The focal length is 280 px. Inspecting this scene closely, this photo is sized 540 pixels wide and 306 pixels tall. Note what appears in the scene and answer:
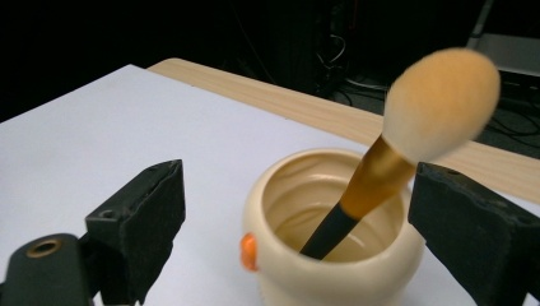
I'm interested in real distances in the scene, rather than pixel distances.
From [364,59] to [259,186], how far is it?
1.753 meters

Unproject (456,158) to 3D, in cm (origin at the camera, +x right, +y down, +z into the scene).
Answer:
(21.4, 0.7, 31.5)

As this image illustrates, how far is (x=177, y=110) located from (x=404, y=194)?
359 millimetres

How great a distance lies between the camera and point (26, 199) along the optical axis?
319 millimetres

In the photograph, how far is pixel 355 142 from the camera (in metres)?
0.342

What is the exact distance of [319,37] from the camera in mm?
1404

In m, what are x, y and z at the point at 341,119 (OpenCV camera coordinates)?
(0.102, -0.048, 0.392)

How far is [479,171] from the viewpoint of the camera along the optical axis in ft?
0.971

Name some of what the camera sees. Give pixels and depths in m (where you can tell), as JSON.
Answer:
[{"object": "pot", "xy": [338, 282], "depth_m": 0.128}, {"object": "brush", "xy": [394, 153]}]

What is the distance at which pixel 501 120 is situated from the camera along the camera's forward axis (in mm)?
1353

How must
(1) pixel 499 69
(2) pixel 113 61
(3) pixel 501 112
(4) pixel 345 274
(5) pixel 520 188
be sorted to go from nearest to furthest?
(4) pixel 345 274, (5) pixel 520 188, (2) pixel 113 61, (1) pixel 499 69, (3) pixel 501 112

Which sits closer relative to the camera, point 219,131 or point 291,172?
point 291,172

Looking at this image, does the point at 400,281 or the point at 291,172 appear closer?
the point at 400,281

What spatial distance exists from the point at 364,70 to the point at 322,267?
179.2 centimetres

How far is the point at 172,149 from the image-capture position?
0.358 meters

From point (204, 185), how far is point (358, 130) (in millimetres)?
208

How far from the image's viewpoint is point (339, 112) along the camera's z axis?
1.341 ft

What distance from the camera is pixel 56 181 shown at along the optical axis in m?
0.335
